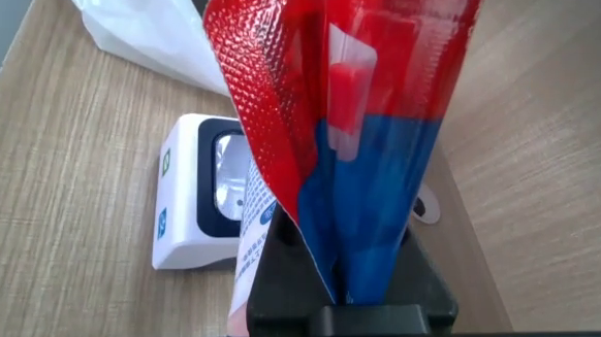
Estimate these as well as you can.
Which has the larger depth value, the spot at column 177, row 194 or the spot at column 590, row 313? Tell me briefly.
The spot at column 590, row 313 is the farther one.

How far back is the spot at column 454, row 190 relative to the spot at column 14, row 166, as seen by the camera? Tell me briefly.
Just about 0.225 m.

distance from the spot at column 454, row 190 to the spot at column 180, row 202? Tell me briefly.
Best guess: 0.357 m.

